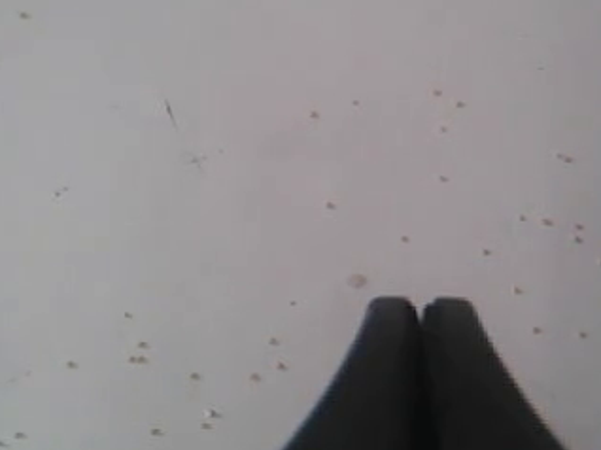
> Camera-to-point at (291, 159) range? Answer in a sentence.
It's 26.4 centimeters away.
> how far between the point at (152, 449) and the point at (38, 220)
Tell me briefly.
Roughly 6.8 centimeters.
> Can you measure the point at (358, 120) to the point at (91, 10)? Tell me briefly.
Just about 8.1 centimeters.
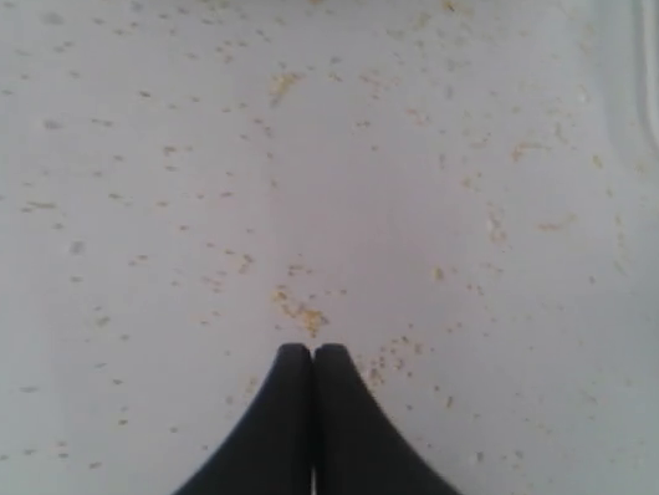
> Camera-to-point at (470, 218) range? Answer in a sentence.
It's 25.5 centimeters away.
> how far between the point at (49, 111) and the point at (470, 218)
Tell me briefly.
Roughly 16.4 centimeters.
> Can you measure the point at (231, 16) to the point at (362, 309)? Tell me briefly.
Just about 11.8 centimeters.
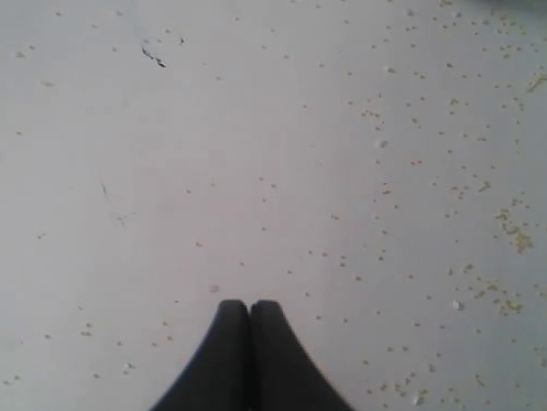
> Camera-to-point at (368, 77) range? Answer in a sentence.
It's 28.4 centimeters away.
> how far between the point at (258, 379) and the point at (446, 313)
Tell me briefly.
Roughly 20.6 centimeters.
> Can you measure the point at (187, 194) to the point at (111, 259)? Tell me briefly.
Just about 4.7 centimeters.
